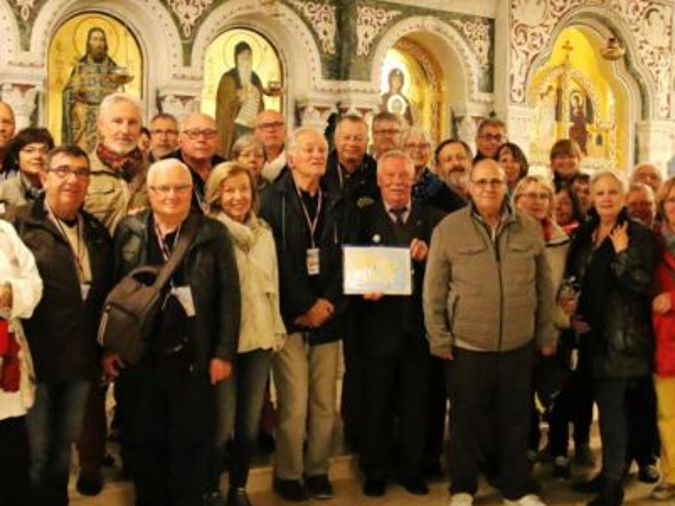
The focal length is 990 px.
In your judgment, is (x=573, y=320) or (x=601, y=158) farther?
(x=601, y=158)

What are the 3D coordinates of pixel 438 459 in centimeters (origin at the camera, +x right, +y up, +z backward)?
(56, -115, -550)

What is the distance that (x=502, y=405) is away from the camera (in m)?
4.87

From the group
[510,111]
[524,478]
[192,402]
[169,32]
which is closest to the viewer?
[192,402]

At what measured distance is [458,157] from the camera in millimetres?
5794

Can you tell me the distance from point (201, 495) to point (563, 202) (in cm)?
295

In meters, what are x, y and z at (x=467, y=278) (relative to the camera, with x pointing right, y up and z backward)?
(0.62, -0.12, -4.78)

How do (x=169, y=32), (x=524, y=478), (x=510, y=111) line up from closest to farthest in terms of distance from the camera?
(x=524, y=478)
(x=169, y=32)
(x=510, y=111)

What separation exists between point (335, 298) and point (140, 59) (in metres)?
4.65

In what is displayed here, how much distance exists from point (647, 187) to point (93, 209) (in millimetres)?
2954

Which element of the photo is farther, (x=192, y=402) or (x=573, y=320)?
(x=573, y=320)

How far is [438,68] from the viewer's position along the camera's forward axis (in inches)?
418

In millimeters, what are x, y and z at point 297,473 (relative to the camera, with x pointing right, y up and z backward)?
(-206, -1126, -5039)

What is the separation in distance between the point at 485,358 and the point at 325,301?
82cm

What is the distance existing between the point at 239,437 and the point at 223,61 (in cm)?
528

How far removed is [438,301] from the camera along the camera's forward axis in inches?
191

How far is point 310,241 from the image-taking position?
4.89 metres

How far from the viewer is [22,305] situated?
357 centimetres

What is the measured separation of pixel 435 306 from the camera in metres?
4.86

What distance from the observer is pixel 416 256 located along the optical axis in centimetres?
506

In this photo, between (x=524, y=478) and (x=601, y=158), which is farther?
(x=601, y=158)

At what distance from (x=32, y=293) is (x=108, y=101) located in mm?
1288

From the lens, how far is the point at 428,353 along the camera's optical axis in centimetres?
512
